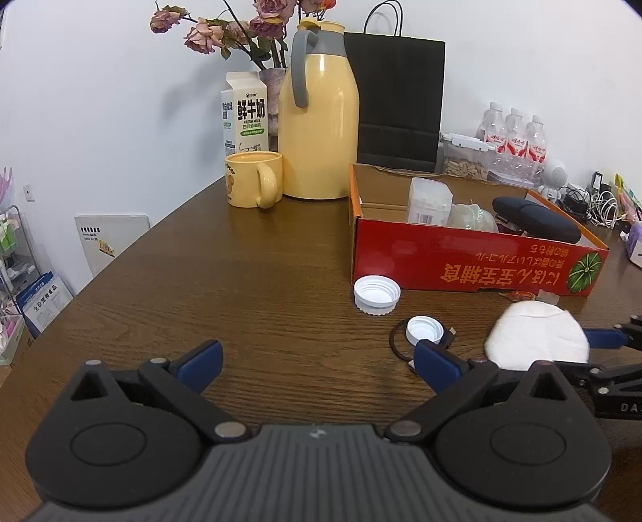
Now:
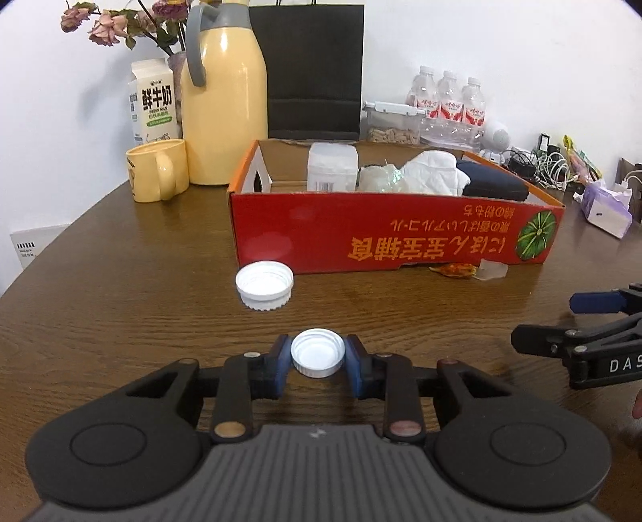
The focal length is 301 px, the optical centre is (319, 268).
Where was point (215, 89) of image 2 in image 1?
[315, 112]
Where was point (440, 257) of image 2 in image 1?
[508, 285]
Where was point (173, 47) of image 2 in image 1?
[265, 62]
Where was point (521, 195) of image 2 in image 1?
[574, 238]
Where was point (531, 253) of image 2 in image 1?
[579, 287]
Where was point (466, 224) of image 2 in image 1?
[531, 259]
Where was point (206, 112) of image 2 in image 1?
[305, 132]
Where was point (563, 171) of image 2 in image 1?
[612, 209]
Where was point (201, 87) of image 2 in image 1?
[302, 108]
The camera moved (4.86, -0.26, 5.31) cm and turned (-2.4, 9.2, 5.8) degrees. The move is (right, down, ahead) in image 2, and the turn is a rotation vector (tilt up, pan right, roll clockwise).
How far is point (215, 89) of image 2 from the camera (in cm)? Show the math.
Same point in image 1: (315, 112)
Lens distortion: too large to triangulate
Depth ≈ 34.8 cm
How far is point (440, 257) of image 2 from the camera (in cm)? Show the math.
Same point in image 1: (508, 285)
Lens distortion: too large to triangulate
Depth ≈ 24.7 cm
